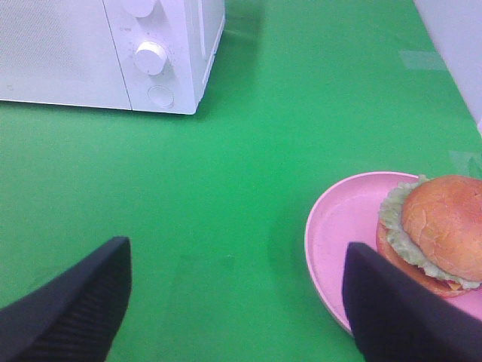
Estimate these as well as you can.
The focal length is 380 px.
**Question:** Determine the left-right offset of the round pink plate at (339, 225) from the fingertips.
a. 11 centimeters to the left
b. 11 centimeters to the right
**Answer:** b

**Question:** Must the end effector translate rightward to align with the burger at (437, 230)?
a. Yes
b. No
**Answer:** a

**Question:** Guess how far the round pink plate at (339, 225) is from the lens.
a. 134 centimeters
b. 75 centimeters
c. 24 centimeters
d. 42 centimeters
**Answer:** d

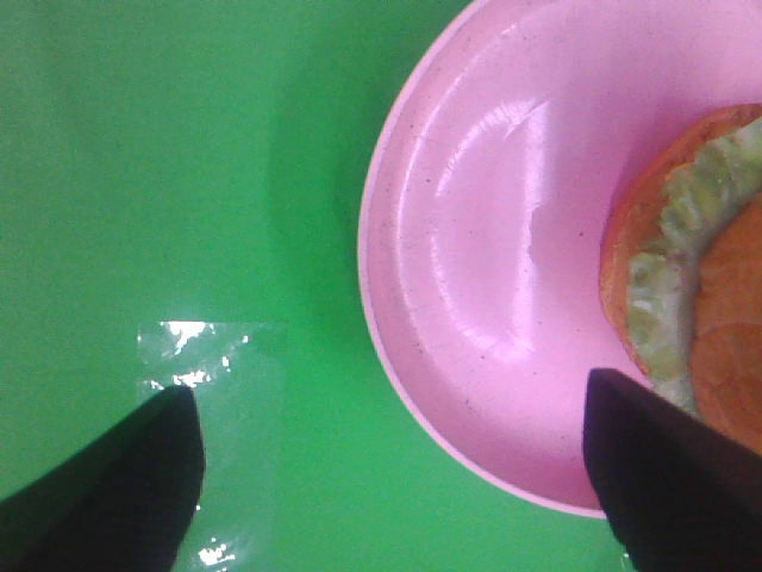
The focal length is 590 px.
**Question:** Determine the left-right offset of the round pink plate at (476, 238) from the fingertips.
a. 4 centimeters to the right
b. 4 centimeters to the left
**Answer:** a

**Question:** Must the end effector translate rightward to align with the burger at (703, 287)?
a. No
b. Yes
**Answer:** b

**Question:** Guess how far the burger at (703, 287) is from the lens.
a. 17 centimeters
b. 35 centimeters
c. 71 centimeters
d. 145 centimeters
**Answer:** a

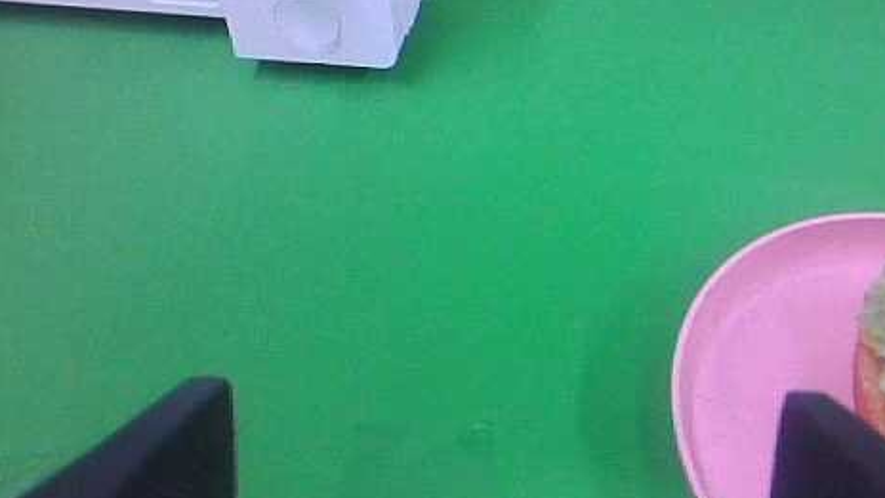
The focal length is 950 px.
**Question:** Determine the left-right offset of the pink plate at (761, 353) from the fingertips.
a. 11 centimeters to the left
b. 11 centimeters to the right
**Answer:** b

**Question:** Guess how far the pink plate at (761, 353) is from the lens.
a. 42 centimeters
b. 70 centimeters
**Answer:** a

